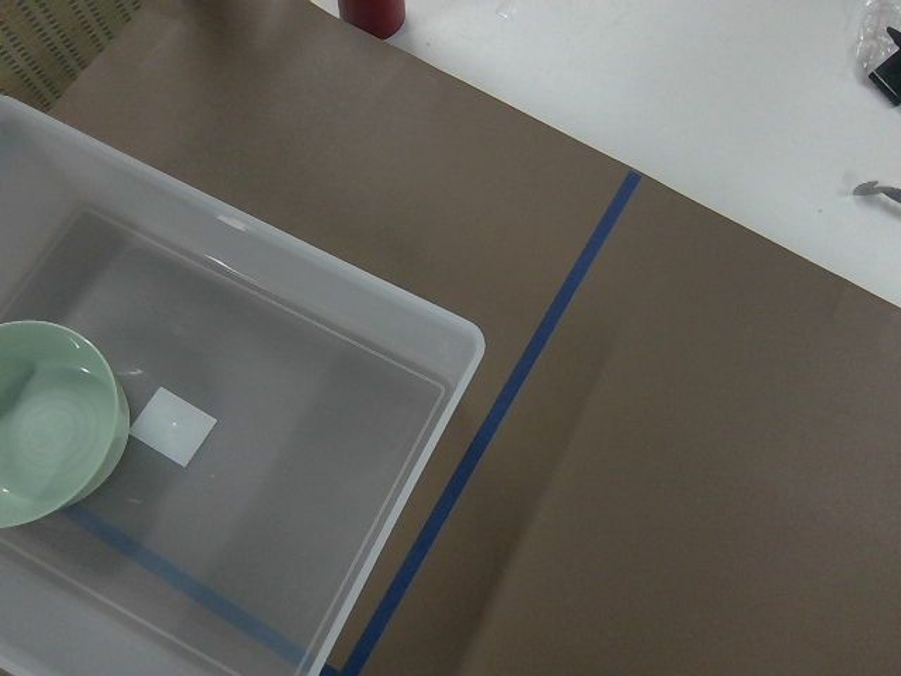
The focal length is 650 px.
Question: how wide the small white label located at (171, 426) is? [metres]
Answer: Approx. 0.044 m

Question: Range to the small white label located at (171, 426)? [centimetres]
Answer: Approx. 41.9 cm

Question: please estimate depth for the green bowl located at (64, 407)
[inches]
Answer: Approx. 16.4 in

